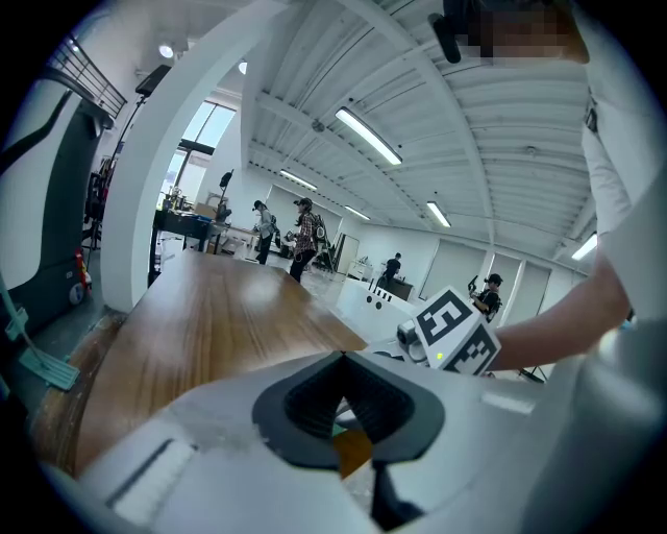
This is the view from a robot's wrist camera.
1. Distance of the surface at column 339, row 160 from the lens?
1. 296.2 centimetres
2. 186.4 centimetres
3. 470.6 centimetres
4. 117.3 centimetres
1.
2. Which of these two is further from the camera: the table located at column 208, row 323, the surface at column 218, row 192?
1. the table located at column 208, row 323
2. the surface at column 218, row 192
2.
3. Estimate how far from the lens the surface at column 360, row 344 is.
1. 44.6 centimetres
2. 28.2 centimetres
1.
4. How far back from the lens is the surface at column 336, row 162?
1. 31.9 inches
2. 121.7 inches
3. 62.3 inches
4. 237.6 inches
2.
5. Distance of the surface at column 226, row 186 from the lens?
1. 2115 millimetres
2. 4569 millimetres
1.
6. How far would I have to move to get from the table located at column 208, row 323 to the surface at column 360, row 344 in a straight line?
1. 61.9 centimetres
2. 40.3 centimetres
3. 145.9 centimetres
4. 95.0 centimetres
2.
